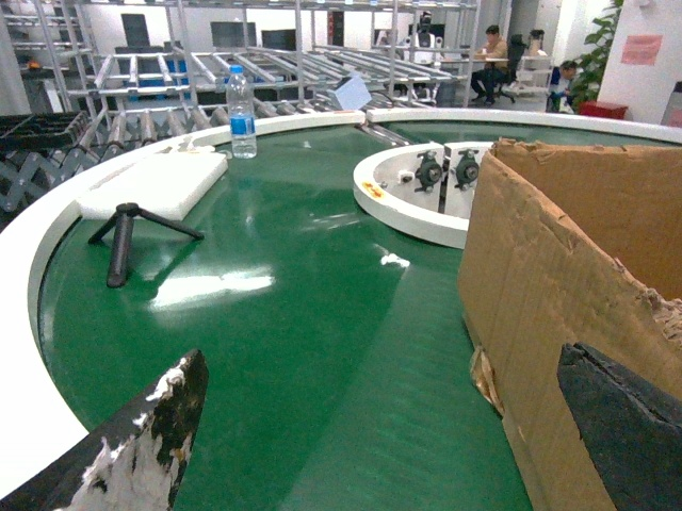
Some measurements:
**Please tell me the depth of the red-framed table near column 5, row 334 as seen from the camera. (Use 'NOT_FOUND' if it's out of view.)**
NOT_FOUND

